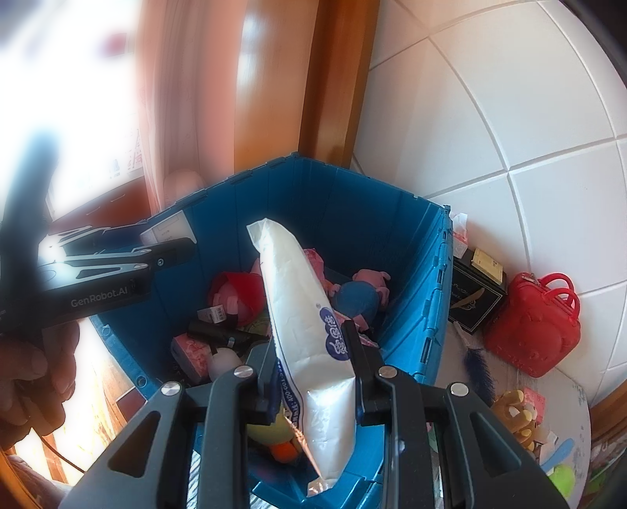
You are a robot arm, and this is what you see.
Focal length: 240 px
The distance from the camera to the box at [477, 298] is 51.7 cm.
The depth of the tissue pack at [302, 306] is 9.8 cm.
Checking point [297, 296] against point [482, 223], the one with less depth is point [297, 296].
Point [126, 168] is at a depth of 111.1 cm.
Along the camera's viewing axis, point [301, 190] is 61.5 cm out.
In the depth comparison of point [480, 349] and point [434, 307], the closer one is point [434, 307].
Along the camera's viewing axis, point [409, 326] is 26.4 cm out.
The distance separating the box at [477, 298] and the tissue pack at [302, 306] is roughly 60.4 cm.
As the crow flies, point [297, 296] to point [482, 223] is 66.1 cm.
